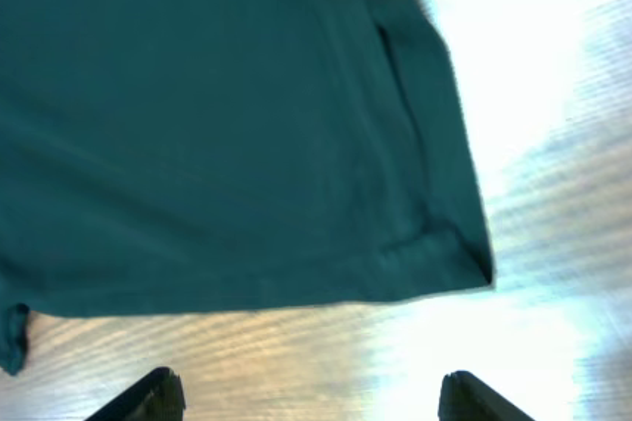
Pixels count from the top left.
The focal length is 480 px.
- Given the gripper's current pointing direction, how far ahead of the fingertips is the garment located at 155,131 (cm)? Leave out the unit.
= 23.8
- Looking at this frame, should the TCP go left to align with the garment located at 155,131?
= Yes
